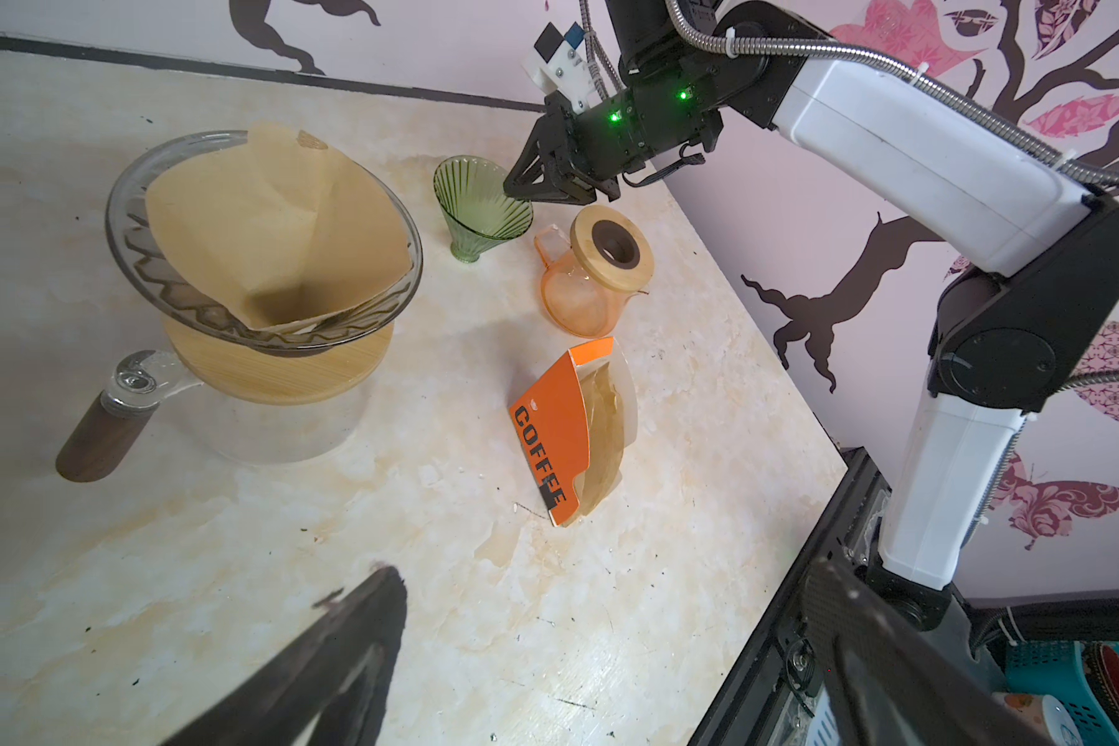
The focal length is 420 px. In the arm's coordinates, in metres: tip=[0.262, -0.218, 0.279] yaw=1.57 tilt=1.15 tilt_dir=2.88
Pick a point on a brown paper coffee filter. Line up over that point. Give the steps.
Brown paper coffee filter: at (271, 218)
Going straight down, the gripper lands at: (404, 645)
Offset right in the picture ~ -0.126 m
Offset up in the picture ~ 0.157 m
Picture right, in the arm's axes = (cos(yaw), sin(yaw)) = (cos(1.57), sin(1.57)) = (0.001, 1.000)
Picture up, in the arm's axes = (-sin(yaw), cos(yaw)) = (-1.000, 0.001)
Move = offset right * picture right + offset up * picture up = -0.126 * (0.001, 1.000) + 0.157 * (-1.000, 0.001) = (-0.157, -0.126) m
Goal = tip + move = (0.262, -0.218) + (-0.157, -0.126) = (0.105, -0.344) m
Distance to move = sqrt((-0.157)**2 + (-0.126)**2) = 0.201 m
Lined up to begin with (within 0.02 m)? 0.201 >= 0.02, so no
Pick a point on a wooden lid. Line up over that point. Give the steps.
Wooden lid: at (600, 271)
Going straight down, the gripper lands at: (404, 645)
Offset right in the picture ~ 0.095 m
Offset up in the picture ~ 0.287 m
Picture right, in the arm's axes = (cos(yaw), sin(yaw)) = (cos(1.57), sin(1.57)) = (0.001, 1.000)
Picture up, in the arm's axes = (-sin(yaw), cos(yaw)) = (-1.000, 0.001)
Move = offset right * picture right + offset up * picture up = 0.095 * (0.001, 1.000) + 0.287 * (-1.000, 0.001) = (-0.287, 0.095) m
Goal = tip + move = (0.262, -0.218) + (-0.287, 0.095) = (-0.025, -0.123) m
Distance to move = sqrt((-0.287)**2 + 0.095**2) = 0.302 m
Lined up to begin with (within 0.02 m)? 0.302 >= 0.02, so no
